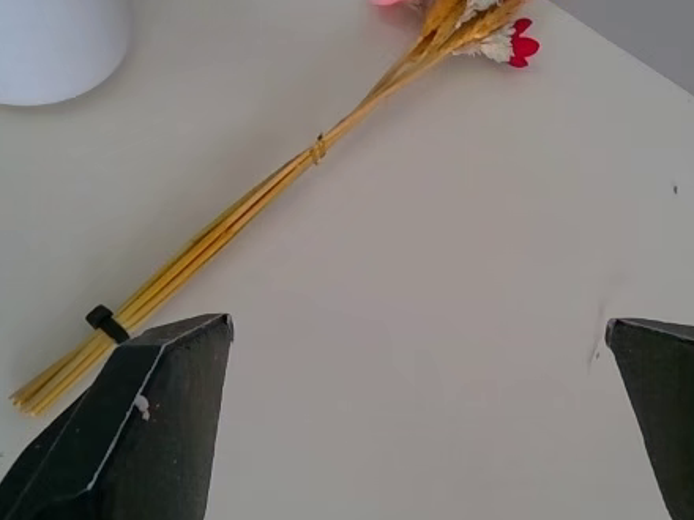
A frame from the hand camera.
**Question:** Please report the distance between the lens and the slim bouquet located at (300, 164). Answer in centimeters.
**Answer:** 27.9 cm from the camera.

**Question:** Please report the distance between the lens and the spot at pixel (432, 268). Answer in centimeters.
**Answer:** 28.2 cm from the camera.

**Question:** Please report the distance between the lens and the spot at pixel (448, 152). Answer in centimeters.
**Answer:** 31.3 cm from the camera.

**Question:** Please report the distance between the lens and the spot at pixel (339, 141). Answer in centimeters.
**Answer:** 29.9 cm from the camera.

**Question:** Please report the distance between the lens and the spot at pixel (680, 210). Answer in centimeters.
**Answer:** 33.8 cm from the camera.

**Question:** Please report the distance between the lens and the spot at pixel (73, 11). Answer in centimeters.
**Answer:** 23.3 cm from the camera.

